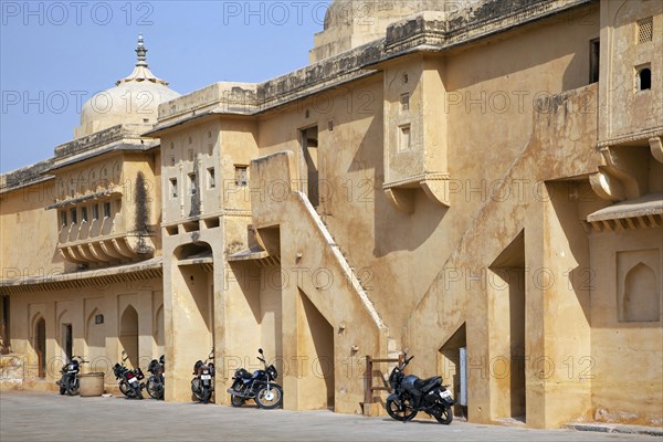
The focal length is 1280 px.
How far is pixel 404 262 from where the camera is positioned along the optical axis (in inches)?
779

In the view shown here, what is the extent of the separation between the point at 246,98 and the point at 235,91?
0.82ft

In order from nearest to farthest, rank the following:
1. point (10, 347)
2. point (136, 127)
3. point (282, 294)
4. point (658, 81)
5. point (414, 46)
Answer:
point (658, 81), point (414, 46), point (282, 294), point (136, 127), point (10, 347)

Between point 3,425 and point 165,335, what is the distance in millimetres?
5940

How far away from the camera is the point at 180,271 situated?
25.3 meters

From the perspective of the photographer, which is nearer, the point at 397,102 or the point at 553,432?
the point at 553,432

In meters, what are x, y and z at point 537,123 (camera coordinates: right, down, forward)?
(2.55, -1.21, 15.84)

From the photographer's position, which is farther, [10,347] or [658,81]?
[10,347]

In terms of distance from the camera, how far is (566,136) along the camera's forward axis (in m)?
15.5

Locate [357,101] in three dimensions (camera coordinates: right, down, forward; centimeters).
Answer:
(42, -195, 2083)

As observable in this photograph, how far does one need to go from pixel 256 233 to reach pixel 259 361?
258 cm

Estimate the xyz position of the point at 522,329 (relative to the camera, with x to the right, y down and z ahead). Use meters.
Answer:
(2.52, 1.44, 16.89)

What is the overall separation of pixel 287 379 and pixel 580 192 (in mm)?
7406

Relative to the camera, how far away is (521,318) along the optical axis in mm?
16938

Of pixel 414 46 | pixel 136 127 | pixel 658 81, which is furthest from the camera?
pixel 136 127

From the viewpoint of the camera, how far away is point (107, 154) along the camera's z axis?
1121 inches

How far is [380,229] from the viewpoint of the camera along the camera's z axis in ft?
66.8

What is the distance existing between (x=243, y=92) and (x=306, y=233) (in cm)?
385

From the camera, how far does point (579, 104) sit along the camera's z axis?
15.3 meters

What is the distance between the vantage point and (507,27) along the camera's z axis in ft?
56.1

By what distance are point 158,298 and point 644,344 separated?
1465 centimetres

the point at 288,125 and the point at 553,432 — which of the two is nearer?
the point at 553,432

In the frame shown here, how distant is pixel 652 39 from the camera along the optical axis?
1437cm
